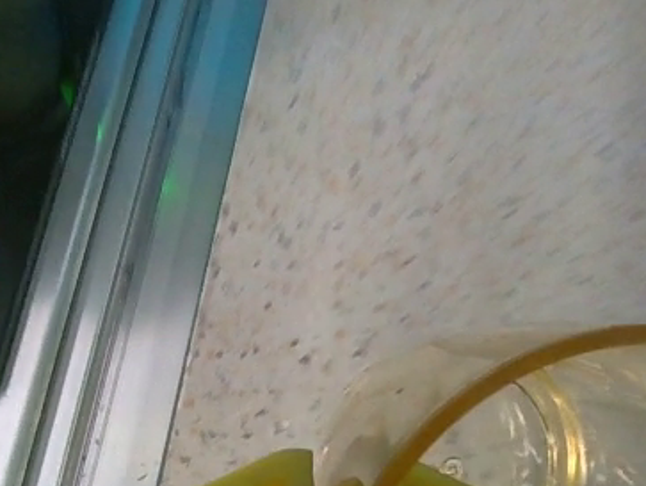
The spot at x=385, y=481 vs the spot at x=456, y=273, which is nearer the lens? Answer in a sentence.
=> The closer one is the spot at x=385, y=481.
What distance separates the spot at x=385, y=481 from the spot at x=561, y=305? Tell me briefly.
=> Straight line: 7.2 inches.
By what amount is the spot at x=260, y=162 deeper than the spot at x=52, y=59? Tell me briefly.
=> Close to 1.7 inches.
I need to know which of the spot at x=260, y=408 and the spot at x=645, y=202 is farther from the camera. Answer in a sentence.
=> The spot at x=645, y=202 is the more distant one.
